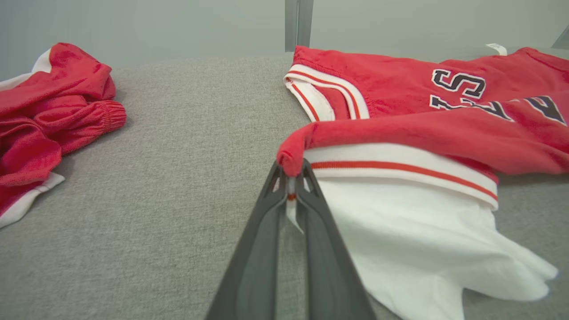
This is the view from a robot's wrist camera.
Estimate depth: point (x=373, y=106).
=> The camera is 191mm from point (x=373, y=106).
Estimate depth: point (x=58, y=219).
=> The camera is 140mm from point (x=58, y=219).
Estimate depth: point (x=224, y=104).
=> The camera is 222mm from point (x=224, y=104).
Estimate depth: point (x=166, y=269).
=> The camera is 122mm from point (x=166, y=269).
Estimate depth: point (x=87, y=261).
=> The camera is 123mm from point (x=87, y=261).
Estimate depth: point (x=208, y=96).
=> The camera is 233mm from point (x=208, y=96).
